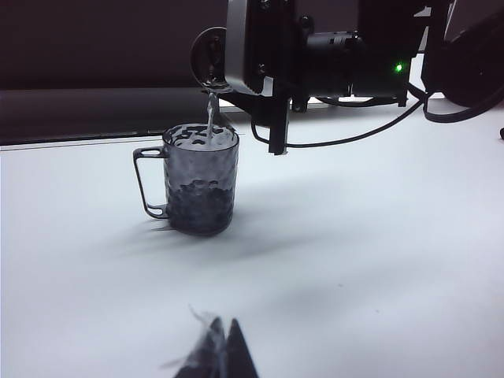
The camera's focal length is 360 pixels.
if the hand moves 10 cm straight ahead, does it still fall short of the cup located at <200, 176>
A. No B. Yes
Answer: B. Yes
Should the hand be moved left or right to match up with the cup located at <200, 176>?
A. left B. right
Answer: A. left
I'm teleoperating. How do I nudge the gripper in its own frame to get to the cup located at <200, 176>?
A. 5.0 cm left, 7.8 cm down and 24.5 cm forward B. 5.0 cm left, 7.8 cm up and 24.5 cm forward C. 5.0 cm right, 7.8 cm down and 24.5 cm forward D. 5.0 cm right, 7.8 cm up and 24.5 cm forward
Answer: A. 5.0 cm left, 7.8 cm down and 24.5 cm forward
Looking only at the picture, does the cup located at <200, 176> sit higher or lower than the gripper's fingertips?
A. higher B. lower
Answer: A. higher
